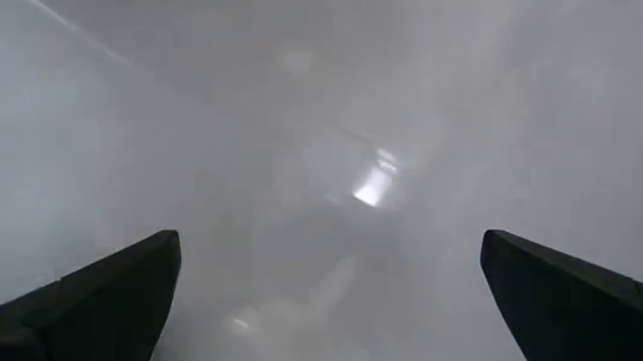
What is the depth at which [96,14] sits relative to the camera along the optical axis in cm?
21.2

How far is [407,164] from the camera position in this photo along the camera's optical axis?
22.1cm

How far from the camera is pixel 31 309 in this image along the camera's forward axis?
6.1 cm

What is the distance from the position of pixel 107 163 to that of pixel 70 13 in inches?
3.39

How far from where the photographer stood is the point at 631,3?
229 millimetres

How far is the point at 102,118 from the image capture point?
0.693 feet

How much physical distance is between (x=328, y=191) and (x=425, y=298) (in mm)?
78

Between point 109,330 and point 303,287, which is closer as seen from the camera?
point 109,330

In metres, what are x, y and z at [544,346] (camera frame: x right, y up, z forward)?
(0.047, -0.035, 0.087)

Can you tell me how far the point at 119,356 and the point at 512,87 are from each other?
22.3 cm

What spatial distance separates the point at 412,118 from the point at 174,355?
18.2 centimetres

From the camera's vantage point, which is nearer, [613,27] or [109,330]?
[109,330]

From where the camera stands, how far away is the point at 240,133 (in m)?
0.216

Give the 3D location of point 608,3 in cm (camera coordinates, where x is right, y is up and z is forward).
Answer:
(15.7, 9.8, 22.8)

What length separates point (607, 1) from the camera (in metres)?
0.228

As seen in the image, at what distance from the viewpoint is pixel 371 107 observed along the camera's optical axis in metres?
0.220

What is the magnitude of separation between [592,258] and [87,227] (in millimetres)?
275

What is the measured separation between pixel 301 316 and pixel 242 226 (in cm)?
5.8

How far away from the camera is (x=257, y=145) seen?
21.6 centimetres

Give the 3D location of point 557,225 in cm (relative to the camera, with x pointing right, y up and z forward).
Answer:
(12.8, -2.4, 22.5)
